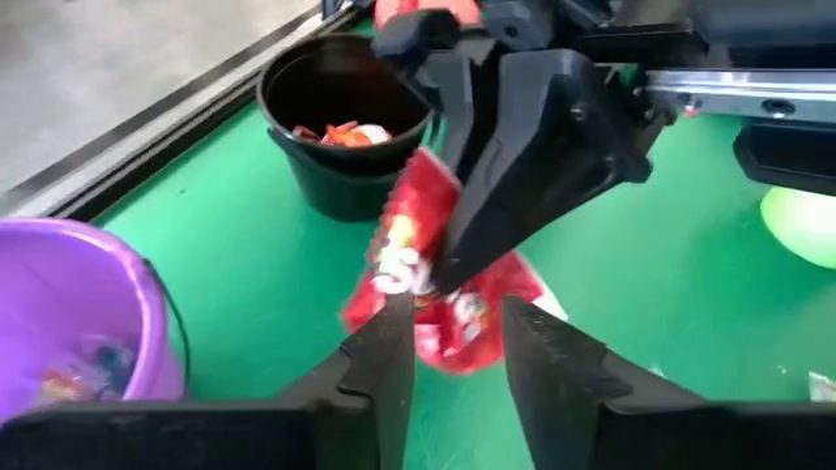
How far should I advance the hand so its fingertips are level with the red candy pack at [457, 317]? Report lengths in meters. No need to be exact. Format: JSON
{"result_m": 0.04}
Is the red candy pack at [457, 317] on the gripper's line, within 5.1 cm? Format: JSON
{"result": true}
